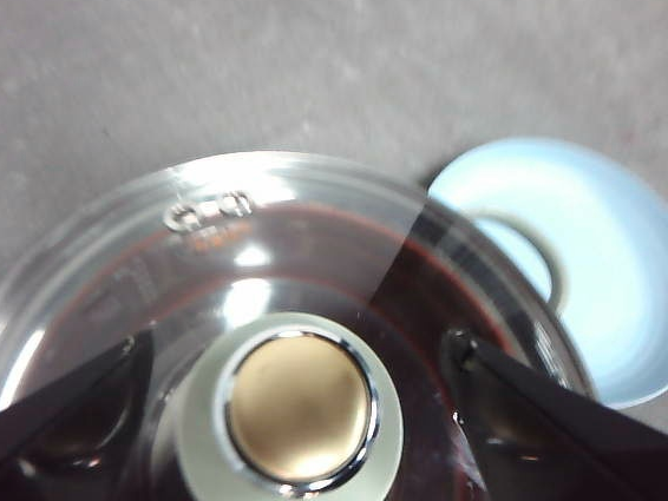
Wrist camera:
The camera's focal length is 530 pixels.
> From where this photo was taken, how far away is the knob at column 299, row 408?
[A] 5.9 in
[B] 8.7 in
A
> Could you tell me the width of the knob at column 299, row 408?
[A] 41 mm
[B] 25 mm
A
